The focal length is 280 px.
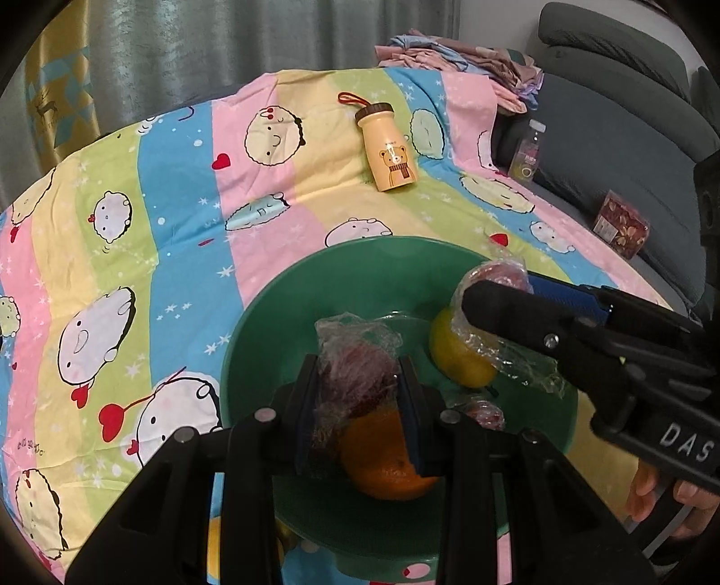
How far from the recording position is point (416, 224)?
34.8 cm

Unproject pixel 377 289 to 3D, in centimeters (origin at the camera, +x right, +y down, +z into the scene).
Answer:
(1.3, -0.4, 22.4)

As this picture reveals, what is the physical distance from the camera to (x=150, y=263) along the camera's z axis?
0.32m

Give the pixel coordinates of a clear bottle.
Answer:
[529, 151]

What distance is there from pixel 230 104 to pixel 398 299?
38.2 cm

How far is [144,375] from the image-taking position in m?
0.20

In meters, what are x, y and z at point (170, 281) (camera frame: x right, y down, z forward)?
(-0.242, -0.017, 0.289)

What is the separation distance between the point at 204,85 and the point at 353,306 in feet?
2.55

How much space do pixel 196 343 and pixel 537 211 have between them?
0.56m

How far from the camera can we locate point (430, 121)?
0.46 m

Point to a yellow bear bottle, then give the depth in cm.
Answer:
[389, 149], 36.8 cm

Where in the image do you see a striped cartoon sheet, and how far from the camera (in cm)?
[180,189], 31.4 cm

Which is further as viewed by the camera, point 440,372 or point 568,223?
point 568,223

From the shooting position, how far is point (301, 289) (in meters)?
0.19

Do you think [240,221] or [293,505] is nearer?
[293,505]

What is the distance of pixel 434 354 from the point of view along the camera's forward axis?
7.62 inches

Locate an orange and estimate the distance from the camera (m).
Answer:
(383,459), 0.126 m

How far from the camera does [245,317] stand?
15.6 cm

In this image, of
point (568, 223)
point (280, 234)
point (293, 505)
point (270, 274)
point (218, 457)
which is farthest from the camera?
point (568, 223)

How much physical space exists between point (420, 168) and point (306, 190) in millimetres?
223

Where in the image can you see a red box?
(621, 225)

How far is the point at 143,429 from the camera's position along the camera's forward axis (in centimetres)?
16.4

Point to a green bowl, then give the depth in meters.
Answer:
(288, 306), 0.187 meters
